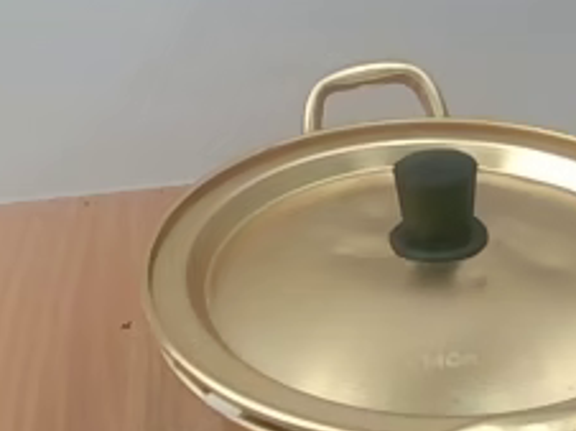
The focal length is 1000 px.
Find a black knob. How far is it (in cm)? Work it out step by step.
Pixel: (437, 205)
Endpoints: (439, 149), (439, 263)
Size in the image = 263 - 149 = 114 px
Actual size ≈ 3.2 cm
Depth = focal length × actual size / size in the image = 1000 × 3.2 / 114 = 28.1 cm
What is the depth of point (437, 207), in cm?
27.2
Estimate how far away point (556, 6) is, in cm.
46.5
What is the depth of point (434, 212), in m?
0.273
